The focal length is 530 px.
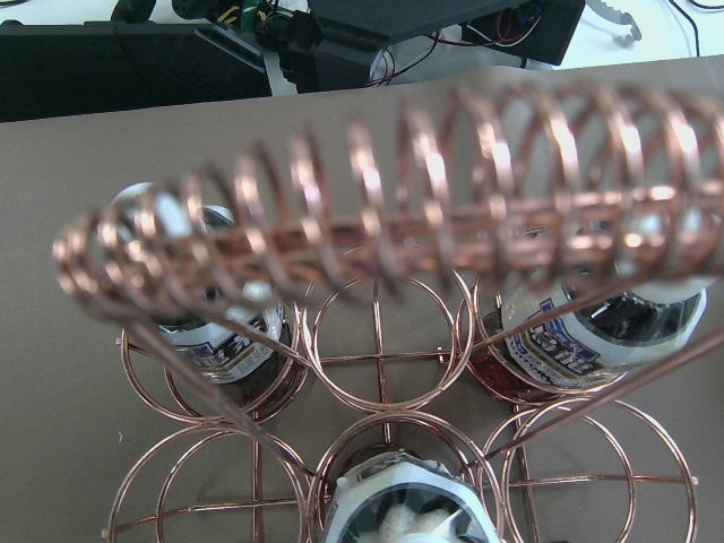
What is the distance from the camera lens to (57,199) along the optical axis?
0.405 metres

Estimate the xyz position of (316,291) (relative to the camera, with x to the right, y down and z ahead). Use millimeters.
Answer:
(-34, 12, 382)

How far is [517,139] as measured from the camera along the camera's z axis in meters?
0.418

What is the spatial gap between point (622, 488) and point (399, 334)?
17.5cm

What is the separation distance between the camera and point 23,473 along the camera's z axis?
0.340 m

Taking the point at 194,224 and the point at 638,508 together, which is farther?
the point at 638,508

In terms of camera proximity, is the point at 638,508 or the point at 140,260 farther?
the point at 638,508

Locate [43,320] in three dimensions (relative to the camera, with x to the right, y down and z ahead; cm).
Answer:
(-22.7, 3.3, 37.4)

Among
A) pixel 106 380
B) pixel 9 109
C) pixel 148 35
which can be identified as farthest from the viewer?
pixel 9 109

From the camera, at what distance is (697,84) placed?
0.442 meters

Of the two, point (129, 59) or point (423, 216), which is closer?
point (423, 216)

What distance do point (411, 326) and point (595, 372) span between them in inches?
6.77

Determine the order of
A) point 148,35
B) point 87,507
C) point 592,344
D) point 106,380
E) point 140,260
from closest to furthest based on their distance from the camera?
point 140,260, point 592,344, point 87,507, point 106,380, point 148,35

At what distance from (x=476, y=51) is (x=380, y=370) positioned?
38.8cm

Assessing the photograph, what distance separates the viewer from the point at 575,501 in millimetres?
337

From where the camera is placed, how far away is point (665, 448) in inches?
13.69

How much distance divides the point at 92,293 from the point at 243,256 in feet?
0.104

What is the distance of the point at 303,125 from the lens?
1.401ft

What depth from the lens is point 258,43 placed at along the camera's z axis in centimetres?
51.7

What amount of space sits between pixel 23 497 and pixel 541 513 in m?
0.332

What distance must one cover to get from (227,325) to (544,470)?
0.836 ft

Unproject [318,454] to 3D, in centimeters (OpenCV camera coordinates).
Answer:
(-2.9, 11.8, 34.7)

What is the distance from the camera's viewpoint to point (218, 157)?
0.417 metres
